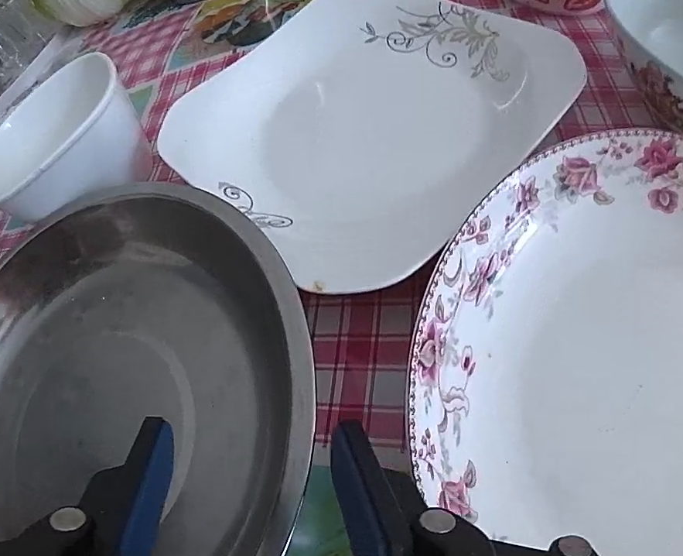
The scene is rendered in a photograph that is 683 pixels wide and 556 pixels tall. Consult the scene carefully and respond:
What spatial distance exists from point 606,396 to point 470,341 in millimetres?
50

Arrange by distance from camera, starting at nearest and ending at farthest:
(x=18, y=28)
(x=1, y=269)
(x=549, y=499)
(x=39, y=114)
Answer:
(x=549, y=499)
(x=1, y=269)
(x=39, y=114)
(x=18, y=28)

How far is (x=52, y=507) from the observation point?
0.168 metres

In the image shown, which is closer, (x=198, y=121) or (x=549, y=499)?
(x=549, y=499)

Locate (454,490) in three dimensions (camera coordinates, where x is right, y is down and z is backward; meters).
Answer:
(0.034, 0.058, -0.123)

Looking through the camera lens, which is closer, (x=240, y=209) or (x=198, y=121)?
(x=240, y=209)

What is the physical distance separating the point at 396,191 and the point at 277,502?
12.9cm

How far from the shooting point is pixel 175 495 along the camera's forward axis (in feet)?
0.524

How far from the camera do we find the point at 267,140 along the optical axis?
0.232m

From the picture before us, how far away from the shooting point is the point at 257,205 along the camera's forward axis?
201 mm

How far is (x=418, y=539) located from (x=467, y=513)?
54mm

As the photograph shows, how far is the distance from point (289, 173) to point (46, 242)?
137 millimetres

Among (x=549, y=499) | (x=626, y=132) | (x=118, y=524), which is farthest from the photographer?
(x=626, y=132)

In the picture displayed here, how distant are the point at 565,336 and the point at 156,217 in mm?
176

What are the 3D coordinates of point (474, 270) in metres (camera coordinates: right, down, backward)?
(0.044, -0.003, -0.152)

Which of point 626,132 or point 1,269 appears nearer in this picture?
point 626,132

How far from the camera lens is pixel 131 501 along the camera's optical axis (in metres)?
0.076

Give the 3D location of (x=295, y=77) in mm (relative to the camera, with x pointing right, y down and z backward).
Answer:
(-22, -111, -247)

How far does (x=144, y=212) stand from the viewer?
0.676 feet

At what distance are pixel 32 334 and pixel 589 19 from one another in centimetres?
37.3

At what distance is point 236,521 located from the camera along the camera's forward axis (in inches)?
5.85

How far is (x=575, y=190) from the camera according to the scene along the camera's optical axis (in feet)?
0.519

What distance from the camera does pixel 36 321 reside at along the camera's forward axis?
8.87 inches
